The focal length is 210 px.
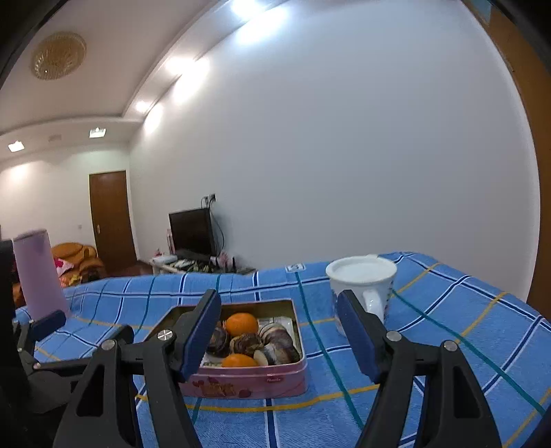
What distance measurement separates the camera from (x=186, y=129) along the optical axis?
6.666 feet

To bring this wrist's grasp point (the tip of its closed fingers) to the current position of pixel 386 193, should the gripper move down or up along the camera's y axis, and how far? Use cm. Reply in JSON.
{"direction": "up", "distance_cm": 27.9}

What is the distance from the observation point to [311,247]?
1390 mm

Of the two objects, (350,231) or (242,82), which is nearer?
(350,231)

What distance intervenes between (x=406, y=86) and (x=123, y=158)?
4994 millimetres

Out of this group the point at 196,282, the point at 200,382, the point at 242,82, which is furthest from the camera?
the point at 242,82

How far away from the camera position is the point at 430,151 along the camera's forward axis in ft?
2.697

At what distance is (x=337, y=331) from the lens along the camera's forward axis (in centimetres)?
29.0

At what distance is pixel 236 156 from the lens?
164.3 centimetres

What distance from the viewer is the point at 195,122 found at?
75.57 inches

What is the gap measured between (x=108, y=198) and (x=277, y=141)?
398.4 cm

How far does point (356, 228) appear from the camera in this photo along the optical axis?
3.869ft

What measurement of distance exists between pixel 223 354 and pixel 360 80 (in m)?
1.407

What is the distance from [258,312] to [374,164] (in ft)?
3.434

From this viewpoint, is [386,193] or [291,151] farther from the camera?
[291,151]

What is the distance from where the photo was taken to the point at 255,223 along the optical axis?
5.407ft

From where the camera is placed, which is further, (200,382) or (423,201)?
(423,201)

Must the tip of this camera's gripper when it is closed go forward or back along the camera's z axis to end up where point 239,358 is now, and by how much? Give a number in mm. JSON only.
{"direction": "forward", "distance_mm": 77}

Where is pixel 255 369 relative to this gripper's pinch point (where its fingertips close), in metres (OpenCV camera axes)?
(-0.023, 0.092, 0.047)

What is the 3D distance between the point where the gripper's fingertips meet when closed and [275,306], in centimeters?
21.4

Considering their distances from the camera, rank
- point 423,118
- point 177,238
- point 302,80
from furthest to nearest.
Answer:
point 177,238 → point 302,80 → point 423,118

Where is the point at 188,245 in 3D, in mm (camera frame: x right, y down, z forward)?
(-925, 80, 2059)

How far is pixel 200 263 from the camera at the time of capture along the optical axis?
1.851m

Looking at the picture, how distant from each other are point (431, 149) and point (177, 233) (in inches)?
93.05

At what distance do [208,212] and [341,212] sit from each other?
114.5 cm

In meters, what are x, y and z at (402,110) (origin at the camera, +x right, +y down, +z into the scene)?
(0.682, -0.693, 0.848)

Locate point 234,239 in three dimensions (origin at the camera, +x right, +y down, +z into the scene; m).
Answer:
(-0.378, 0.016, 1.816)
